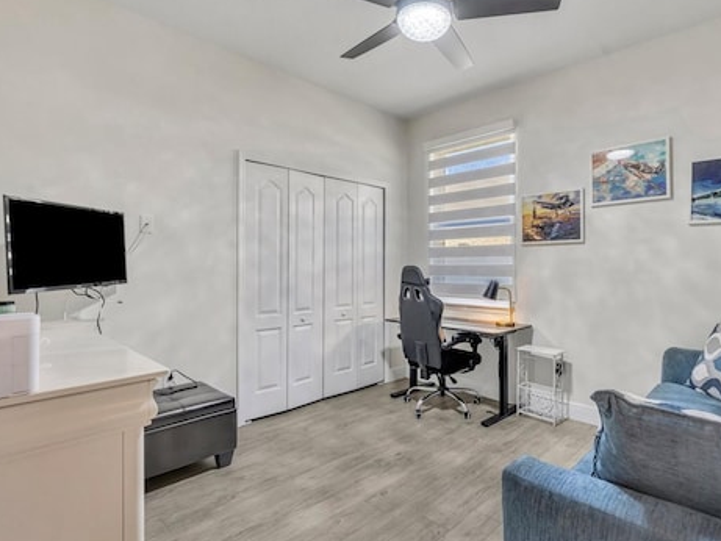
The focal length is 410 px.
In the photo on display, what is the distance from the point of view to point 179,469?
8.70ft

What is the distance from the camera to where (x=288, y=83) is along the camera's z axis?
3.55m

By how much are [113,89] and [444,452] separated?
3.13 metres

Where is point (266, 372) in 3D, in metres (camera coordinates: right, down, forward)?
(-0.72, 0.82, 3.47)

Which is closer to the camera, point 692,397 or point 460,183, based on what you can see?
point 692,397

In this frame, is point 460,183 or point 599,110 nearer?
point 599,110

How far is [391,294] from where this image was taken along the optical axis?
4.35 m

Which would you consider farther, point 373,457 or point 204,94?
point 204,94

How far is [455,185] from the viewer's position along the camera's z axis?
3.98 metres

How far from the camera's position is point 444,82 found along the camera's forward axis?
3.50 m

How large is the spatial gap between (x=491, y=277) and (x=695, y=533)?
301 cm

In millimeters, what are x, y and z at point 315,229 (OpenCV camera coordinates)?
(-371, -373, 3735)

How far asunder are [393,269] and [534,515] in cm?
345

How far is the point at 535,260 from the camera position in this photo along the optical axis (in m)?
3.34

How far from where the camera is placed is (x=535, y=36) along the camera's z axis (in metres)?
2.69

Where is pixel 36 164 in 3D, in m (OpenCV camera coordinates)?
(-1.79, -0.60, 2.57)

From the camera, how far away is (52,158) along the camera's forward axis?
2.61m

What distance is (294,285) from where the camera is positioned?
362 cm

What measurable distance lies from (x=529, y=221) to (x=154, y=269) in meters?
2.87

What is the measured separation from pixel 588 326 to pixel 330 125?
282cm

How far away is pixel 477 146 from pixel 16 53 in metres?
3.27

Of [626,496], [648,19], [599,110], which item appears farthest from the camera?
[599,110]

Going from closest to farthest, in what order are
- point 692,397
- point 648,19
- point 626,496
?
point 626,496 → point 692,397 → point 648,19
